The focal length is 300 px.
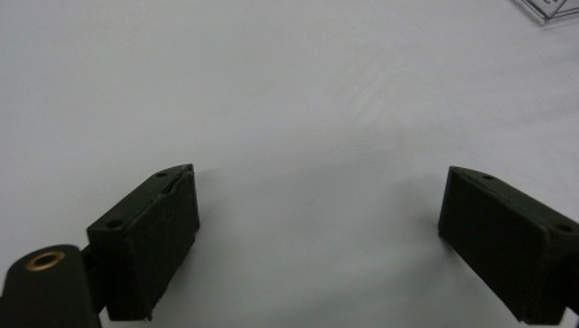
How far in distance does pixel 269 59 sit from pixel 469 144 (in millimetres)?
97

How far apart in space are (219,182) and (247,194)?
13 mm

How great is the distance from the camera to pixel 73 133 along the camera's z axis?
12.7cm

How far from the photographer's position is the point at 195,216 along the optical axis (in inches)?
3.91

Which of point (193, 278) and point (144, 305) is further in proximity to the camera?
point (193, 278)

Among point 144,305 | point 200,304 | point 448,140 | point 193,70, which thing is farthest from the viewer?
point 193,70

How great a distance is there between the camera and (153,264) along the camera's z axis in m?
0.07

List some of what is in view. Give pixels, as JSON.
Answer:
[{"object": "box", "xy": [546, 11]}]

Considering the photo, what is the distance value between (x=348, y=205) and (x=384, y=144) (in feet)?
0.10

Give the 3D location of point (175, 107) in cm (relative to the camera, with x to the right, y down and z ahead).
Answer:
(-5.1, -2.6, 13.3)

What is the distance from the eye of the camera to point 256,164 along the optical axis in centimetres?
11.9

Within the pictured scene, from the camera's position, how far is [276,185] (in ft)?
0.38

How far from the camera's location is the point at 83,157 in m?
0.12

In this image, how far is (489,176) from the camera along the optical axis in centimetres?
7.8

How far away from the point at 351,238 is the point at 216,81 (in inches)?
3.66

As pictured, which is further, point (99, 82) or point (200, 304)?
point (99, 82)

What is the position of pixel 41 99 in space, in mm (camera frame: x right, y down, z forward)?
(-115, -30, 136)

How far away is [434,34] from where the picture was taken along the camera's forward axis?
0.500 ft
